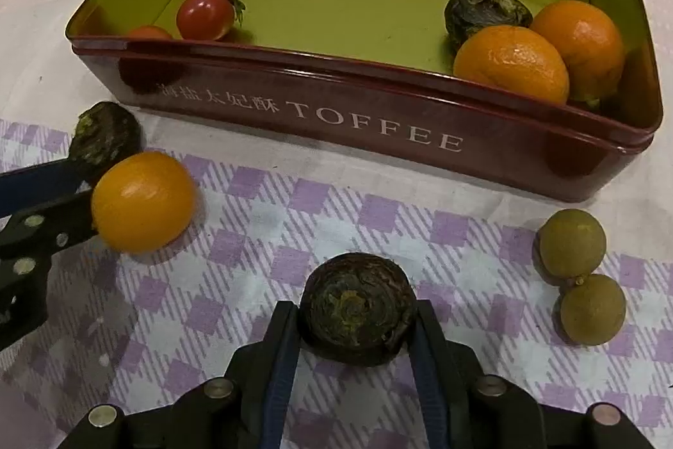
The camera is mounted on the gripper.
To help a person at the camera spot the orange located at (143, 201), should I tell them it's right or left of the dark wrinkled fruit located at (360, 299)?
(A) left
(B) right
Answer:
A
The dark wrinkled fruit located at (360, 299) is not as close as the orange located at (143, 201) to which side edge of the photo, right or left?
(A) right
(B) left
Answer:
B
